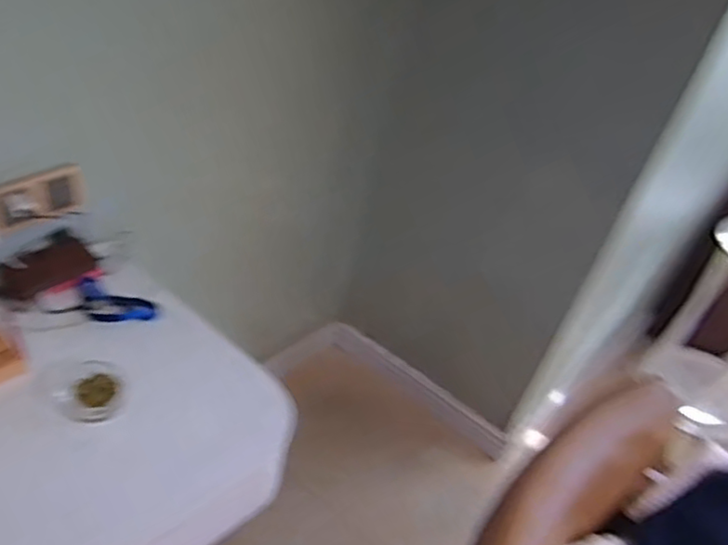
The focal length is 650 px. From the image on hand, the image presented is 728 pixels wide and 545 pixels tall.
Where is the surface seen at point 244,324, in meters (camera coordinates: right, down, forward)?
(-0.403, 0.175, 2.112)

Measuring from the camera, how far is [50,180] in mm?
1097

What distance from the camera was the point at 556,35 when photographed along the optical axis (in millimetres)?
1690

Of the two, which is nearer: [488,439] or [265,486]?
[265,486]

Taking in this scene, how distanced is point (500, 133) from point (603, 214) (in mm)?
332

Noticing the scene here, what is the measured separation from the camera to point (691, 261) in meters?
1.944

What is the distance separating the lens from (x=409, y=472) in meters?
1.777

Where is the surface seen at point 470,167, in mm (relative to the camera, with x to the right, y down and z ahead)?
(270, -269, 1915)

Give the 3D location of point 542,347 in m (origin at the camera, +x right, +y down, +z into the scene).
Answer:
(0.486, 0.226, 1.940)

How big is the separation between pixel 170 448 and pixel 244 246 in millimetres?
1085

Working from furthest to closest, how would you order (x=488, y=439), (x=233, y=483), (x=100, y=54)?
(x=488, y=439) → (x=100, y=54) → (x=233, y=483)

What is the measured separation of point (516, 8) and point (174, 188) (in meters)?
0.946

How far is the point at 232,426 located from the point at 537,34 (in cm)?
122.7

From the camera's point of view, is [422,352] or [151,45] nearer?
[151,45]

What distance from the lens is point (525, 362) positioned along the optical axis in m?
1.943

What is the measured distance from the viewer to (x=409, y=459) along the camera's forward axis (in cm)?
180.3

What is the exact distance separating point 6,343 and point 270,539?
2.701 ft

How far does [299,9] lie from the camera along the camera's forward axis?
1847 millimetres

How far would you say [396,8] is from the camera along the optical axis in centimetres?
187.9

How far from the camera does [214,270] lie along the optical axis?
195.6cm

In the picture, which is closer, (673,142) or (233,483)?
(233,483)

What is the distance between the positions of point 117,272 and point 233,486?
1.536 feet

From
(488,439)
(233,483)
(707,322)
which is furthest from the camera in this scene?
(707,322)
